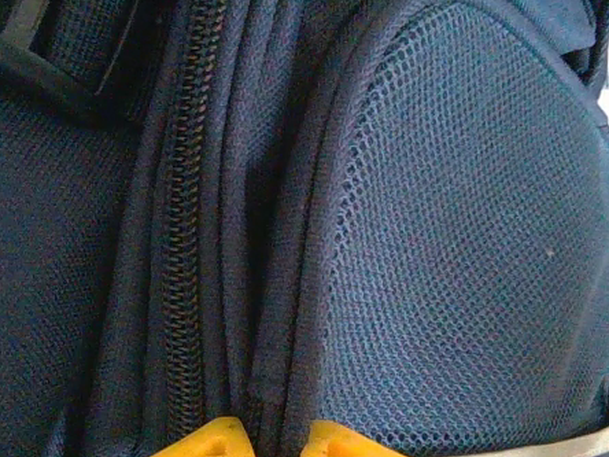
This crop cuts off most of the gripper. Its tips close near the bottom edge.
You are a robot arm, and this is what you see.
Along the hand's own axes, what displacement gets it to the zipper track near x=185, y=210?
left by 14 mm, then up by 37 mm, then forward by 20 mm

